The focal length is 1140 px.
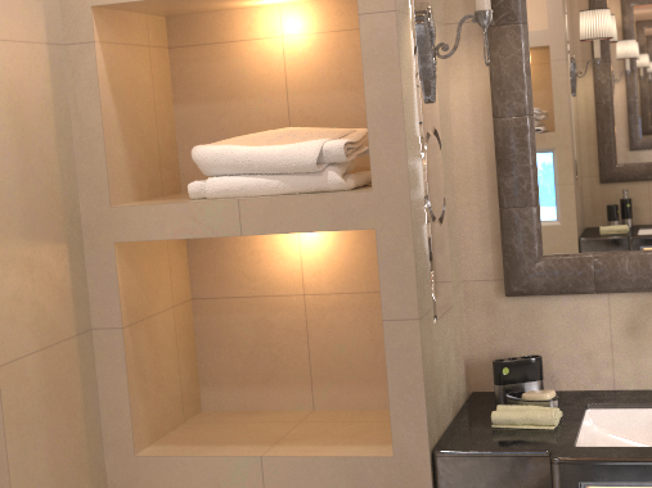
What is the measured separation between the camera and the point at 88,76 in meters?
2.53

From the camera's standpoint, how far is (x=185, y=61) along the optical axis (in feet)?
9.38

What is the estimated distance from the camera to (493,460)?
237 cm

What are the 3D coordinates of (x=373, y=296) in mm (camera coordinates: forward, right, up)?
(2794, 117, -127)

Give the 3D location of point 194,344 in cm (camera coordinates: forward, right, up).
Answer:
(295, -33, -26)

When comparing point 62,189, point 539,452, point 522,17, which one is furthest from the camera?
point 522,17

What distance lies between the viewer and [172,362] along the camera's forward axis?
2822mm

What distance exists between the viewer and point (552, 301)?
279 centimetres

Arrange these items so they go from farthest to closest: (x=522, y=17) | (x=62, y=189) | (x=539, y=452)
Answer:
(x=522, y=17)
(x=62, y=189)
(x=539, y=452)

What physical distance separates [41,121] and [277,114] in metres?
0.61

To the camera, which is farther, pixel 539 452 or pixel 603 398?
pixel 603 398

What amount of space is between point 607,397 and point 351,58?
1.02 meters

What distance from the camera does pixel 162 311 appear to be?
9.12 ft

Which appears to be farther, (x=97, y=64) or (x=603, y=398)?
(x=603, y=398)

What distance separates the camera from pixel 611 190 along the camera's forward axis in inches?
106

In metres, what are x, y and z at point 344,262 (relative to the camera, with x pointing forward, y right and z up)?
(2.80, 0.04, -0.05)

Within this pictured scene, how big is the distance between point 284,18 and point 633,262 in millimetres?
1024

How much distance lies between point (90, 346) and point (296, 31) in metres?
0.89

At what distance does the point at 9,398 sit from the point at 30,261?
28 cm

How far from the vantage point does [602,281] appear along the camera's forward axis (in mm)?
2706

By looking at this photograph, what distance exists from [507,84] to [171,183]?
86 cm

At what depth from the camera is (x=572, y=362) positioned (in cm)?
279

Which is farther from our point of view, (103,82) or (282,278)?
(282,278)
